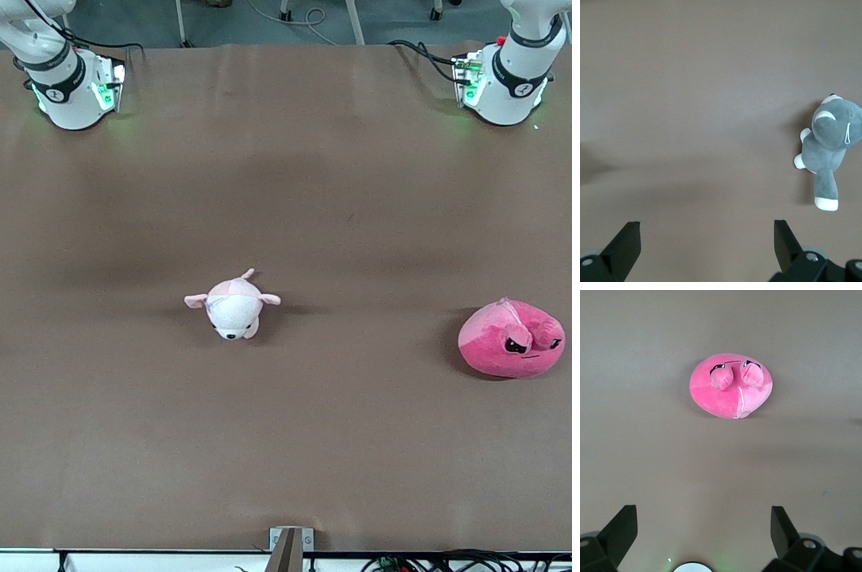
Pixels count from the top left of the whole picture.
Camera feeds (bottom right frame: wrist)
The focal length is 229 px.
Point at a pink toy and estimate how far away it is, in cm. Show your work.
Position in the image: (731, 386)
Endpoints: (696, 368), (763, 402)
Size in the image = √((763 - 696)² + (402 - 368)²) = 75 px
Physical size ≈ 17.2 cm
Distance = focal length · physical size / size in the image = 229 · 17.2 / 75 = 52.5 cm
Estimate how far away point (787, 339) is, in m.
0.585
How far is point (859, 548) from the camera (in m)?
0.100
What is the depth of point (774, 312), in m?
0.572
